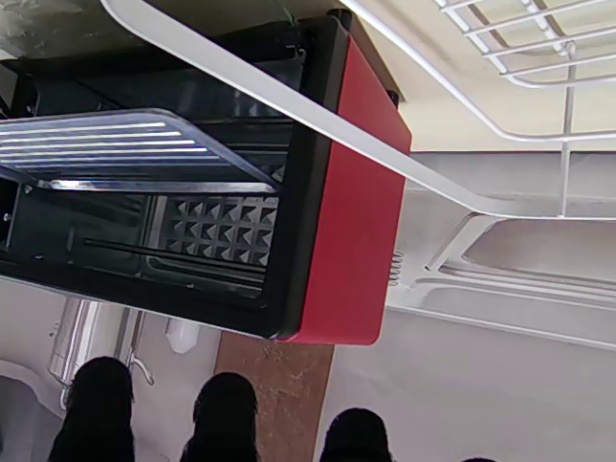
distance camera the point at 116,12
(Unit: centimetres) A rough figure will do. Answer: around 13 cm
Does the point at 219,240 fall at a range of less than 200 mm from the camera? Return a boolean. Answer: false
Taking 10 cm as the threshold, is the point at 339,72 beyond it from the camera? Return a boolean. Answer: true
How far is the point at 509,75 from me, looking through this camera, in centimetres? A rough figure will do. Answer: around 34 cm
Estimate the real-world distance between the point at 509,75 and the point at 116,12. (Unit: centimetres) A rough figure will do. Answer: around 27 cm
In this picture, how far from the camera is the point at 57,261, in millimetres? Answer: around 352 mm
